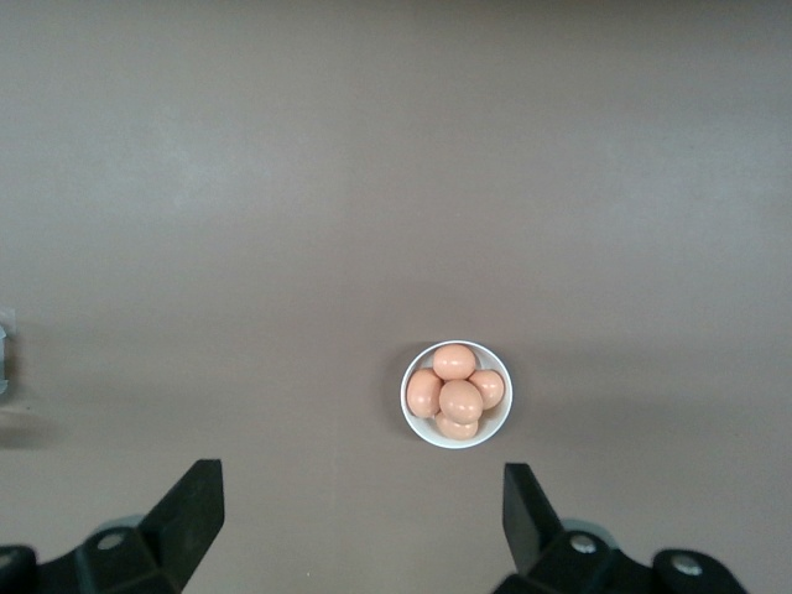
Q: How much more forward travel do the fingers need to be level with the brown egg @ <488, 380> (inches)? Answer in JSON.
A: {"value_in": 13.6}
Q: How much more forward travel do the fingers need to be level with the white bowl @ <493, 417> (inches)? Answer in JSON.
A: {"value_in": 13.7}
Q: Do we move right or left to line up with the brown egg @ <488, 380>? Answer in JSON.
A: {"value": "right"}
